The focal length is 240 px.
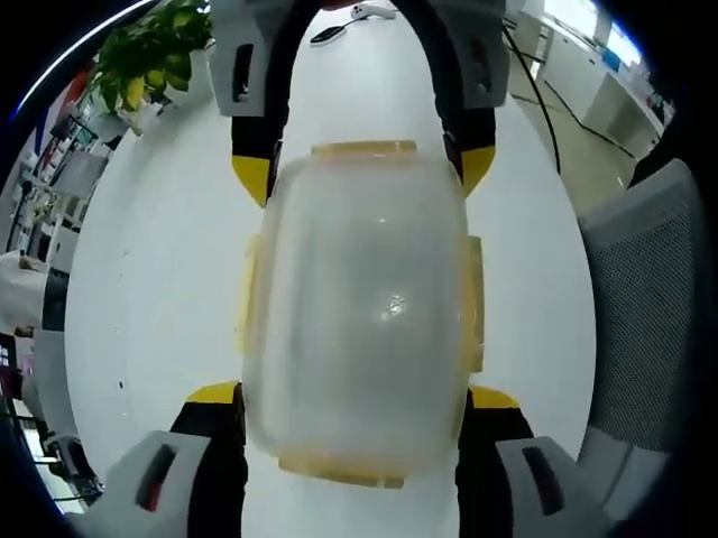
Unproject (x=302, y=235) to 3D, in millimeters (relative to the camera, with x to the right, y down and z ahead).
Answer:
(-30, -24, 132)

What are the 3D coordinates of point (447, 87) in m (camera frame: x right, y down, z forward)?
(0.040, -0.082, 0.072)

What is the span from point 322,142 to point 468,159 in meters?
0.173

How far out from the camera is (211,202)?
22.7 centimetres

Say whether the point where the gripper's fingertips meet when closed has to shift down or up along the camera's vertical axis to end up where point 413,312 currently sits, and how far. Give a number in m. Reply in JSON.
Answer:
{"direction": "up", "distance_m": 0.034}

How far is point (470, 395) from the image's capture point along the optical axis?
0.088m

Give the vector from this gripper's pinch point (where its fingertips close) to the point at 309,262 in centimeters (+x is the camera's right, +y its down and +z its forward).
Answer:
(-2.2, -5.9, 0.2)

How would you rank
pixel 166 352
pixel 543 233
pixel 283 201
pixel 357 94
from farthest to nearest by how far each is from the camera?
pixel 357 94 → pixel 166 352 → pixel 543 233 → pixel 283 201

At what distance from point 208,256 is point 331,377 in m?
0.186

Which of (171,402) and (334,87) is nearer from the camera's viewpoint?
(171,402)

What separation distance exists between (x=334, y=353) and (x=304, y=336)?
0.018m

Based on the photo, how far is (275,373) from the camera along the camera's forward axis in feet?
0.363

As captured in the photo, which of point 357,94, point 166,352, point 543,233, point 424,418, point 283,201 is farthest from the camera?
point 357,94

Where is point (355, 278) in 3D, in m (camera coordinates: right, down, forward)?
(0.000, 0.000, 0.121)

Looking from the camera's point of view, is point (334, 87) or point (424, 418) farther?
point (334, 87)

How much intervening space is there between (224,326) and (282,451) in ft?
0.423

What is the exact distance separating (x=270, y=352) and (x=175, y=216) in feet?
0.827

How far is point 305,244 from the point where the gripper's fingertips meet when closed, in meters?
0.073

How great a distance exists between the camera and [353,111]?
0.227m

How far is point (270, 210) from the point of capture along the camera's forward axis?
14.1 centimetres

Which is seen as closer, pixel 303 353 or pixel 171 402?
pixel 303 353

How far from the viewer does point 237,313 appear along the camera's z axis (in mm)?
189

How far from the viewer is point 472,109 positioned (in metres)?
0.075

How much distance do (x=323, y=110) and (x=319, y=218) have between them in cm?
19.9

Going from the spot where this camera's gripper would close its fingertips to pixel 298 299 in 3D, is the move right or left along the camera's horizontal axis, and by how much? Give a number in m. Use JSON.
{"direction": "left", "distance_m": 0.026}

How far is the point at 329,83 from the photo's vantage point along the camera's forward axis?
0.253 m

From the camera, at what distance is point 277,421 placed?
0.337 ft
